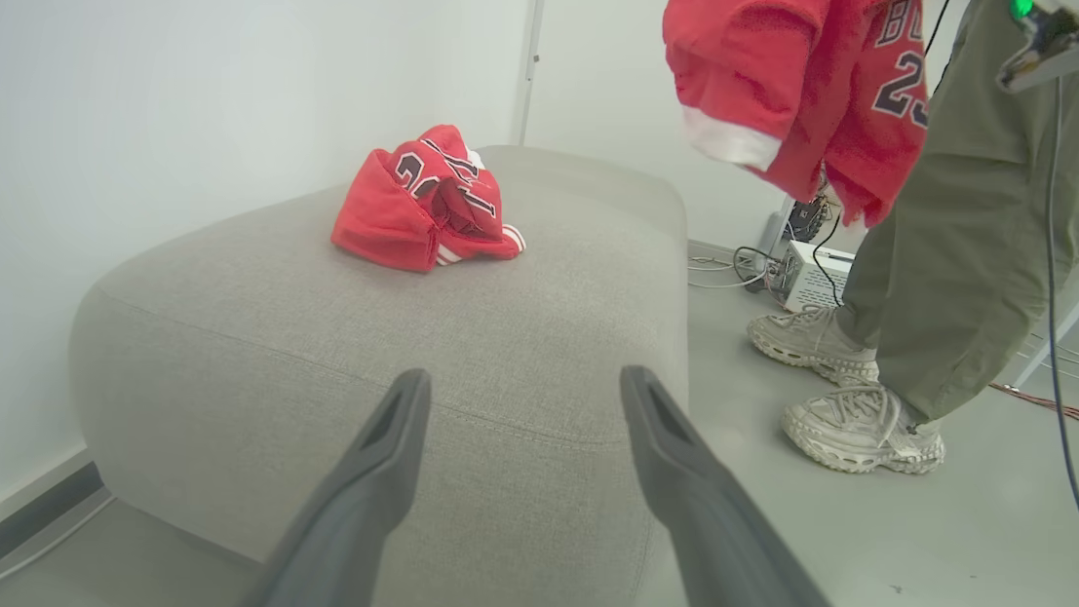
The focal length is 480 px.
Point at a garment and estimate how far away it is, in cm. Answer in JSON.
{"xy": [418, 221], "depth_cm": 37.9}
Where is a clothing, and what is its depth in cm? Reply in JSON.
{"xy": [794, 49], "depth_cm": 22.5}
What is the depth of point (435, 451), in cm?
32.2
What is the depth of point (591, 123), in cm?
156.6
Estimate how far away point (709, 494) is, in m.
0.072
